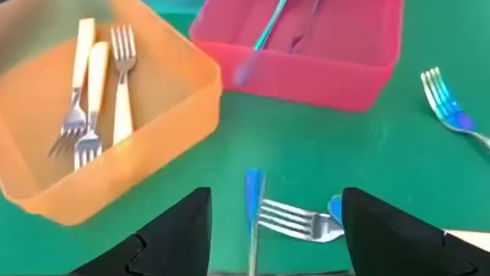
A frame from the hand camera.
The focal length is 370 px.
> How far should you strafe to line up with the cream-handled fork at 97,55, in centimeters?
Left 17.3 centimeters
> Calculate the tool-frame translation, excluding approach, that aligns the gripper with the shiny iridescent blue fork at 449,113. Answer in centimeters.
Right 18.2 centimeters, down 3.8 centimeters
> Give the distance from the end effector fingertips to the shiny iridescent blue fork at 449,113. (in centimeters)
29.9 centimeters
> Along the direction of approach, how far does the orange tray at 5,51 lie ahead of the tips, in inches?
12.7 inches
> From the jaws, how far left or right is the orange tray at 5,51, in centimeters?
Left 28.1 centimeters
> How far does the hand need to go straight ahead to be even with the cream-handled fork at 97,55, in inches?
12.4 inches
